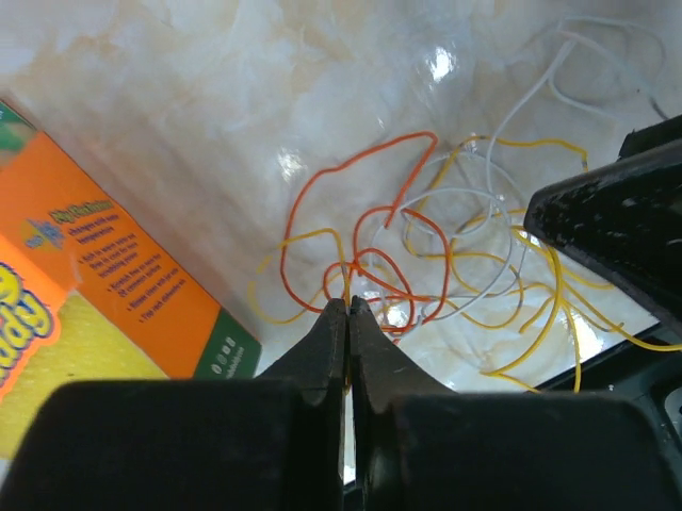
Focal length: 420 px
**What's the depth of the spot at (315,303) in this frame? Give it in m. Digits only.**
0.207

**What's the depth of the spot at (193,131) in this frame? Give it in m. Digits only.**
0.182

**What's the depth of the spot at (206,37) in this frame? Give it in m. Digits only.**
0.171

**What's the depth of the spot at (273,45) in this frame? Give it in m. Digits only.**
0.172

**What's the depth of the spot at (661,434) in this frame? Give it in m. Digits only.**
0.223

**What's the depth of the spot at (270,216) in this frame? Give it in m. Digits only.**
0.193

